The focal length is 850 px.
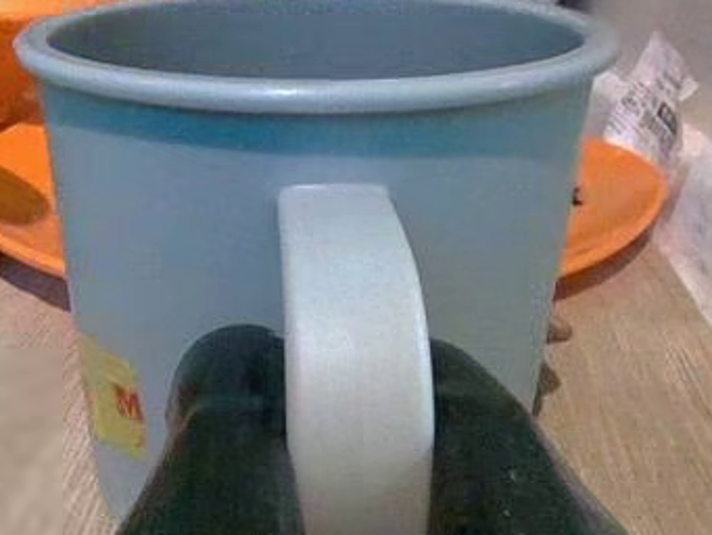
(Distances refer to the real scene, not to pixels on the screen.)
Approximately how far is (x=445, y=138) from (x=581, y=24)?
0.05m

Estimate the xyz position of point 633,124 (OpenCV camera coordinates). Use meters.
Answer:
(0.095, -0.049, 0.307)

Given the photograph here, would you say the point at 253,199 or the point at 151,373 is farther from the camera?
the point at 151,373

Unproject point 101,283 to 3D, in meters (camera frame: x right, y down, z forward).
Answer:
(-0.038, 0.002, 0.122)

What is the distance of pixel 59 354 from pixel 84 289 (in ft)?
0.18

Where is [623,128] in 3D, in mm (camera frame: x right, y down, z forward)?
(93, -48, 313)

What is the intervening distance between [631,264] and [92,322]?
16.7 centimetres

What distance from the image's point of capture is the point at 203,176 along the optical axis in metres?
0.10

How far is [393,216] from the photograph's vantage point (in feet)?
0.31

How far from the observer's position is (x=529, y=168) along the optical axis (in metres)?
0.11

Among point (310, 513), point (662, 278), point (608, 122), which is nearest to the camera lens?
point (310, 513)

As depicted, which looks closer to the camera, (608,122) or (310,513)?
(310,513)

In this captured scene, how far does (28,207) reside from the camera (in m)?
0.23

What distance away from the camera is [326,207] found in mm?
94

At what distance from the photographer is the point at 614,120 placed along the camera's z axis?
324mm

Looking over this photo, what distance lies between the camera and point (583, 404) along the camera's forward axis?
181mm

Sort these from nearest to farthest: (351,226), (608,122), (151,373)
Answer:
(351,226) < (151,373) < (608,122)

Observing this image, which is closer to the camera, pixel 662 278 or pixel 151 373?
pixel 151 373

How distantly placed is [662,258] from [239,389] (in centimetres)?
19.9

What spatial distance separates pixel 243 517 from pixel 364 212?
4.1cm

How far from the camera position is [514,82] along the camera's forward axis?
102mm

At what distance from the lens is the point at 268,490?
0.06 meters

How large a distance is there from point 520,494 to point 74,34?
11.0 cm
